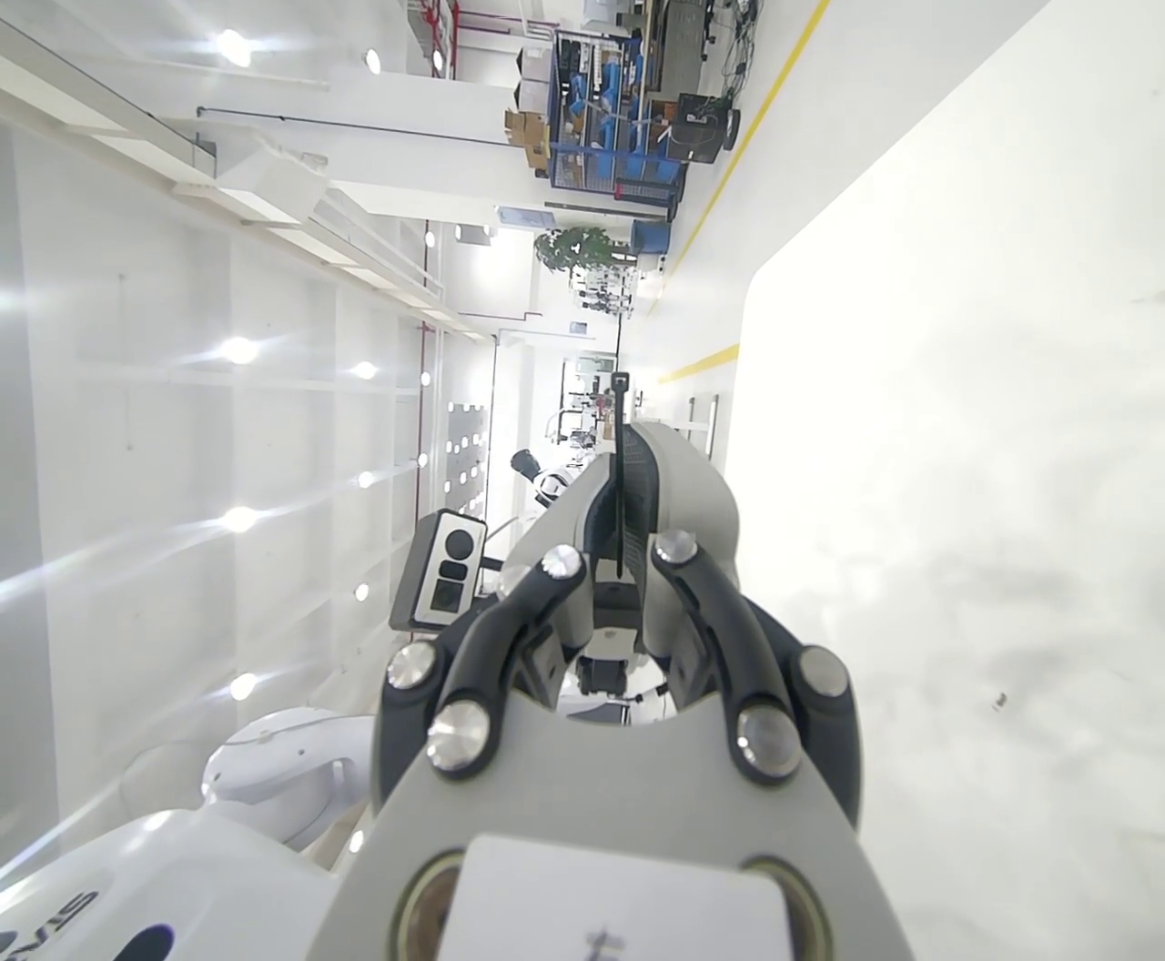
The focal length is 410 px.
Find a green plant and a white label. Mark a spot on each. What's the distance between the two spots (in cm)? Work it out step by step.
Green plant: pixel (580, 245), depth ≈ 519.8 cm
White label: pixel (528, 899), depth ≈ 4.2 cm
Gap in the image plane ≈ 271.4 cm
Depth gap = 519.8 - 4.2 = 515.6 cm
Straight-line distance = √(gap in the image plane² + depth gap²) = √(271.4² + 515.6²) = 582.7 cm
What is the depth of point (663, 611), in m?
0.090
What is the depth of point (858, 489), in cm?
33.6
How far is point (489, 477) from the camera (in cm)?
723.8
